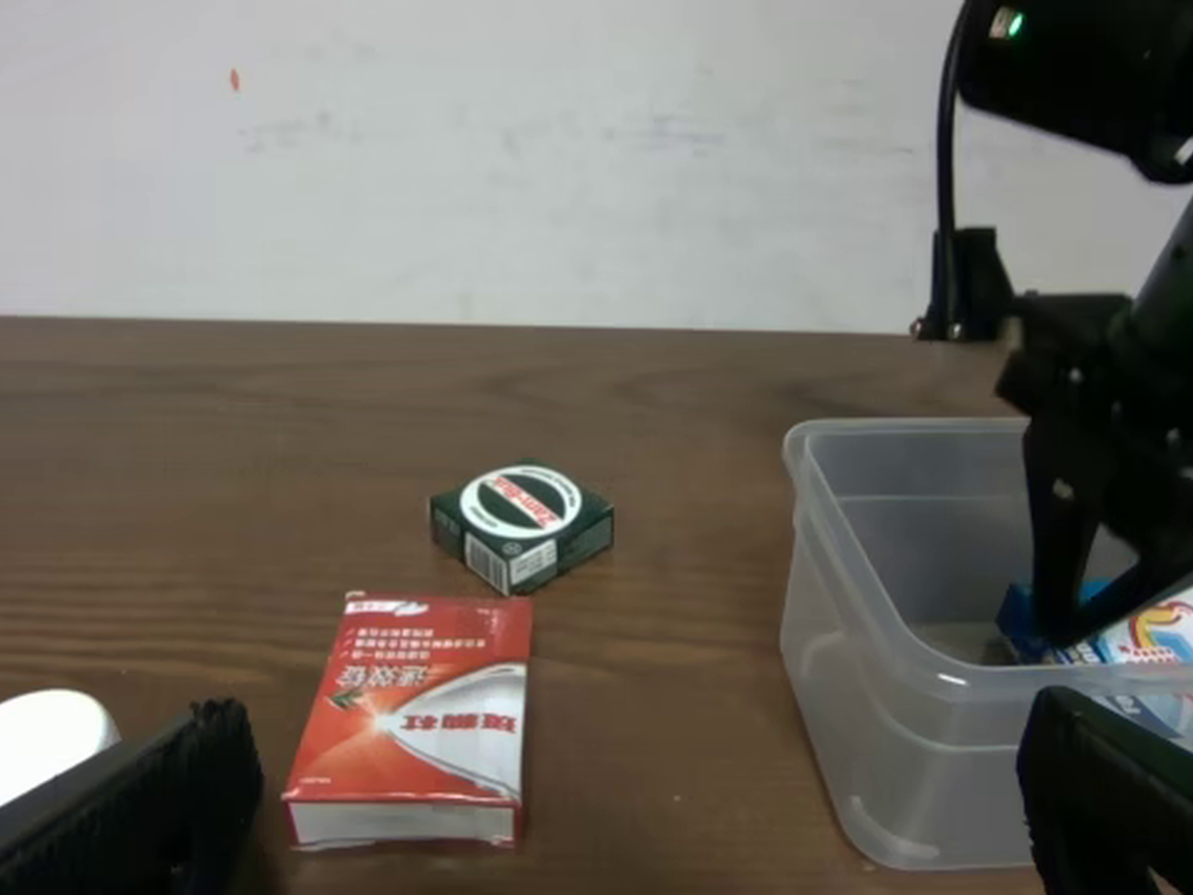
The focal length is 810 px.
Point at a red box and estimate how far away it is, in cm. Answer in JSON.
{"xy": [411, 744], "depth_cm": 25.5}
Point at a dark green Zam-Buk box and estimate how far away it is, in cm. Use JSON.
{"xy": [518, 523], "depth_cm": 36.2}
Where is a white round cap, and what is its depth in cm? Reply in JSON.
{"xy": [48, 729], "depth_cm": 16.5}
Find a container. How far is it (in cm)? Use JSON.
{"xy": [915, 548], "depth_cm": 34.4}
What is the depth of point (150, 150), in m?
0.542
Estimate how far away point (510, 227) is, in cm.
57.8
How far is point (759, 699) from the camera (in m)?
0.317
